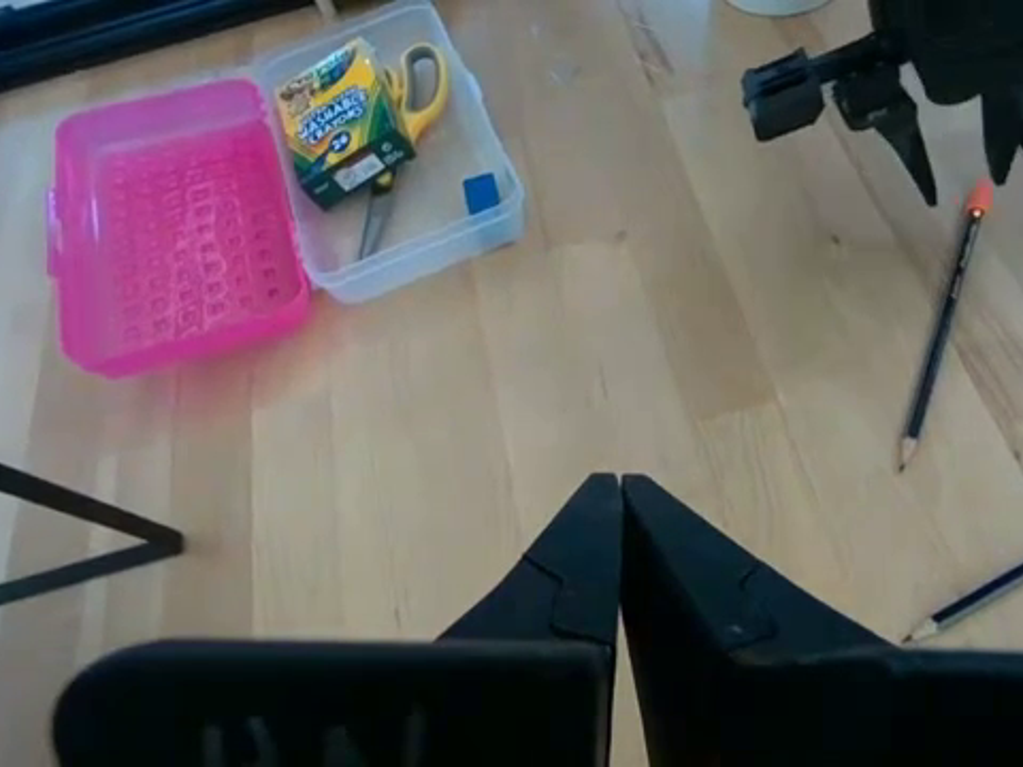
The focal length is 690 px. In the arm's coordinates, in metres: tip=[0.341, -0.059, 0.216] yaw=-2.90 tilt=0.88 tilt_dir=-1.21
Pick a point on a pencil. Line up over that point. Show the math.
Pencil: at (983, 194)
Spot straight below the gripper: (654, 684)
Error right in the picture ≈ 0.201 m
Error up in the picture ≈ 0.249 m
Picture right, in the arm's axes = (cos(yaw), sin(yaw)) = (cos(-2.90), sin(-2.90)) = (-0.971, -0.239)
Picture up, in the arm's axes = (-sin(yaw), cos(yaw)) = (0.239, -0.971)
Move = error right × picture right + error up × picture up = 0.201 × (-0.971, -0.239) + 0.249 × (0.239, -0.971) = (-0.136, -0.290) m
Goal = tip + move = (0.341, -0.059) + (-0.136, -0.290) = (0.205, -0.349) m
Distance to move = √((-0.136)² + (-0.290)²) = 0.320 m
Lined up before moving (within 0.02 m)? 0.320 ≥ 0.02, so no
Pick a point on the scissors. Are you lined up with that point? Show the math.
Scissors: at (418, 116)
Spot straight below the gripper: (654, 684)
Error right in the picture ≈ -0.132 m
Error up in the picture ≈ 0.351 m
Picture right, in the arm's axes = (cos(yaw), sin(yaw)) = (cos(-2.90), sin(-2.90)) = (-0.971, -0.239)
Picture up, in the arm's axes = (-sin(yaw), cos(yaw)) = (0.239, -0.971)
Move = error right × picture right + error up × picture up = -0.132 × (-0.971, -0.239) + 0.351 × (0.239, -0.971) = (0.212, -0.309) m
Goal = tip + move = (0.341, -0.059) + (0.212, -0.309) = (0.553, -0.368) m
Distance to move = √(0.212² + (-0.309)²) = 0.375 m
Lined up (within 0.02 m)? 0.375 ≥ 0.02, so no
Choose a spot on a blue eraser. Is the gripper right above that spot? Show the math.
Blue eraser: at (480, 188)
Spot straight below the gripper: (654, 684)
Error right in the picture ≈ -0.087 m
Error up in the picture ≈ 0.285 m
Picture right, in the arm's axes = (cos(yaw), sin(yaw)) = (cos(-2.90), sin(-2.90)) = (-0.971, -0.239)
Picture up, in the arm's axes = (-sin(yaw), cos(yaw)) = (0.239, -0.971)
Move = error right × picture right + error up × picture up = -0.087 × (-0.971, -0.239) + 0.285 × (0.239, -0.971) = (0.153, -0.256) m
Goal = tip + move = (0.341, -0.059) + (0.153, -0.256) = (0.494, -0.315) m
Distance to move = √(0.153² + (-0.256)²) = 0.298 m
Lined up (within 0.02 m)? 0.298 ≥ 0.02, so no
